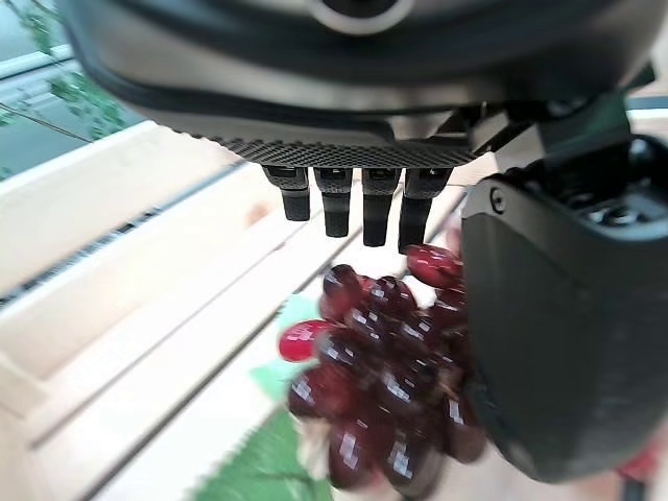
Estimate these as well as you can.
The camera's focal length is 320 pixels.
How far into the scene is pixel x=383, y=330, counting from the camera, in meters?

about 0.136 meters

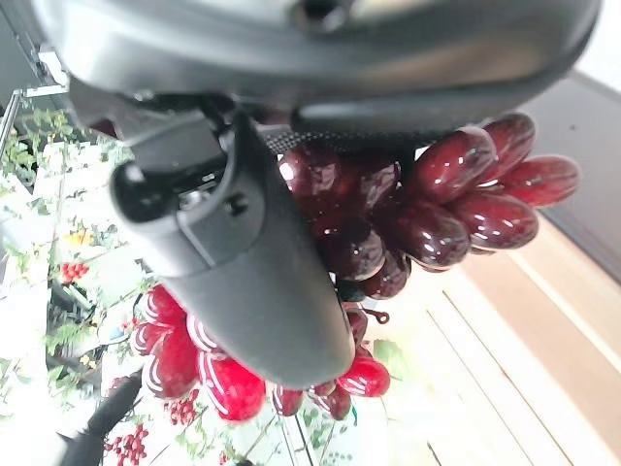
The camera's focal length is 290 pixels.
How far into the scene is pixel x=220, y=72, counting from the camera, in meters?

about 0.046 meters

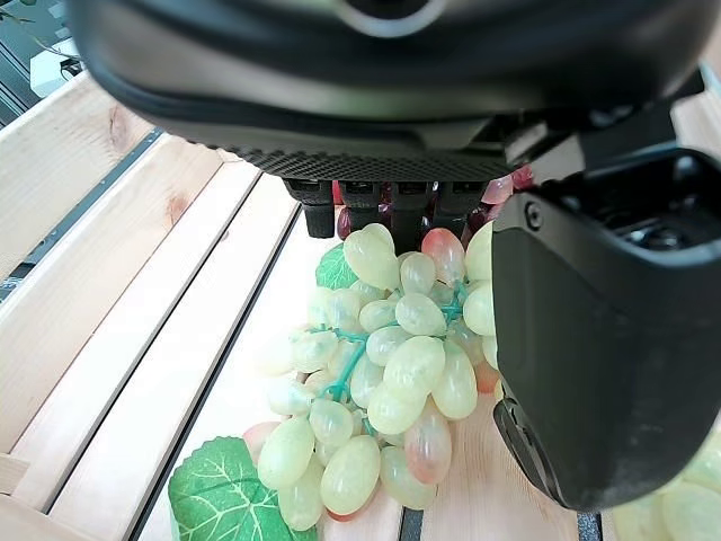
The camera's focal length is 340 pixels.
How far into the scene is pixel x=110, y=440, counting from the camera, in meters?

about 0.179 meters

